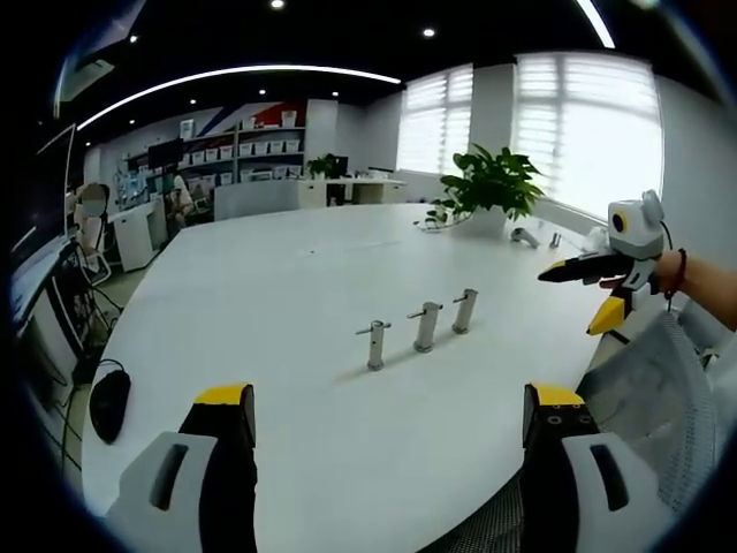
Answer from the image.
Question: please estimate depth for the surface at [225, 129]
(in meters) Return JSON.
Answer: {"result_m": 3.585}

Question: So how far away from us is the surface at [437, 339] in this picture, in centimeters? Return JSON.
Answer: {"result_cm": 33.0}

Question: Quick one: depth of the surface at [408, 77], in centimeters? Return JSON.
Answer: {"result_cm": 324.1}

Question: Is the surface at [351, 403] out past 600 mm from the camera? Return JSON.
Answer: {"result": false}

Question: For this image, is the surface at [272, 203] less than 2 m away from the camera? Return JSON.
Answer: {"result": true}

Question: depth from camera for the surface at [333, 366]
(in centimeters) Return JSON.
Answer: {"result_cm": 27.0}

